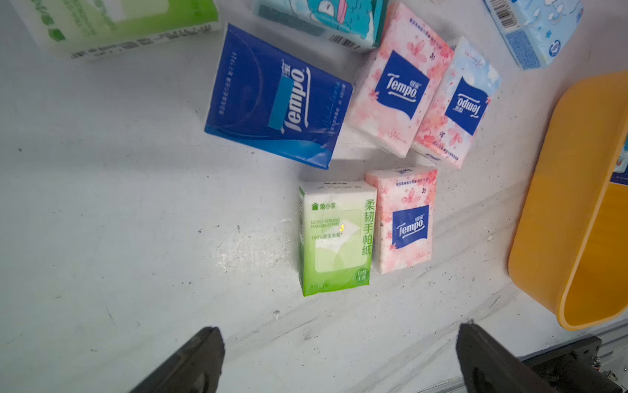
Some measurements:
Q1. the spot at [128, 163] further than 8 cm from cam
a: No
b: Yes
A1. b: Yes

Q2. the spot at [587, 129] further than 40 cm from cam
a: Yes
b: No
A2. b: No

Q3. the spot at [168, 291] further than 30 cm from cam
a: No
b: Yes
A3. a: No

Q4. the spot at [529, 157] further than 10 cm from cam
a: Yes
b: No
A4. a: Yes

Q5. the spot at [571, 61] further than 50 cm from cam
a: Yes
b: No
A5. b: No

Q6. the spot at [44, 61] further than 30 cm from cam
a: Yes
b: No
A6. b: No

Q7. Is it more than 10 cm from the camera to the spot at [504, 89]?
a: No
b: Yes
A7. b: Yes

